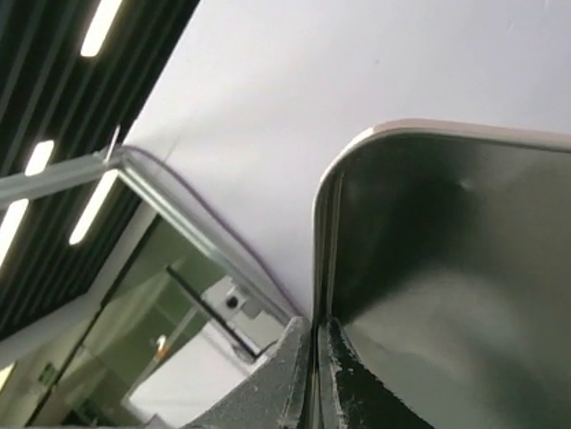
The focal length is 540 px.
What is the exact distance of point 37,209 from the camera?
281.8 cm

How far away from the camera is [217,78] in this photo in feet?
2.871

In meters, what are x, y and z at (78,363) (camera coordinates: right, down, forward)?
(-1.348, 0.978, 3.556)

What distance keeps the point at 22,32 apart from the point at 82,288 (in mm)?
2258

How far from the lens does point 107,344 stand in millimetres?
3635

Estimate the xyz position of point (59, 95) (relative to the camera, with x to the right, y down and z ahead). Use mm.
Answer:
(-938, -494, 2354)

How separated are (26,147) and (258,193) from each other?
1.828 metres

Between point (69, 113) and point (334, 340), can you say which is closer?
point (334, 340)

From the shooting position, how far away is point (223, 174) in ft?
3.024

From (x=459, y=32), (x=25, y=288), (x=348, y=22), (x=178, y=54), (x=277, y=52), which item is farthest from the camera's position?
(x=25, y=288)

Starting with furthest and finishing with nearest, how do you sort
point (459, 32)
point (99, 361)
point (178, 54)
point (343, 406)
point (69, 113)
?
point (99, 361) > point (69, 113) > point (178, 54) > point (459, 32) > point (343, 406)

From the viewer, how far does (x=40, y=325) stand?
11.502ft

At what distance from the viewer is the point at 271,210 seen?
910 mm

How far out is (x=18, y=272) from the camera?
3.019 meters

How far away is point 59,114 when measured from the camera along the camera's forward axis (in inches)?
96.24

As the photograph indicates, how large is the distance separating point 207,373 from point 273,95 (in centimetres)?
229.2

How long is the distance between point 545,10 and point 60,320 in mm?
3575

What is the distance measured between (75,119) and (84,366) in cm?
177.2

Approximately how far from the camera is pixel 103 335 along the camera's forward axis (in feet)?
12.052

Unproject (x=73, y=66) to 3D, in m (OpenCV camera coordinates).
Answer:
(-0.869, -0.606, 2.326)

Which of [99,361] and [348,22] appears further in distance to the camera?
[99,361]

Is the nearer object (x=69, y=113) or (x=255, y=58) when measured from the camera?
(x=255, y=58)

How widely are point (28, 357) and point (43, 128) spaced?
177.5 centimetres
